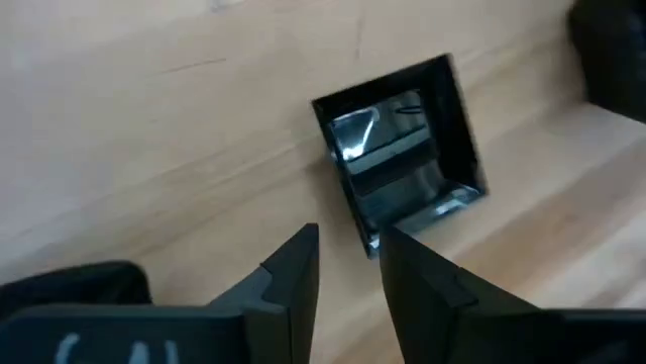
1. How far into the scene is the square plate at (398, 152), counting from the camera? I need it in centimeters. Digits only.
13.4
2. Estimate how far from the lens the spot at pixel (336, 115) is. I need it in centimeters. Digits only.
12.5
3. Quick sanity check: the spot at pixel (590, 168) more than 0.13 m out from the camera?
Yep
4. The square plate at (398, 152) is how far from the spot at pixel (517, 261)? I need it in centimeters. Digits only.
9.3
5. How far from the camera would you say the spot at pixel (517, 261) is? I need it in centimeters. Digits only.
16.7
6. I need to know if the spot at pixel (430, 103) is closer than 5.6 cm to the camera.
Nope
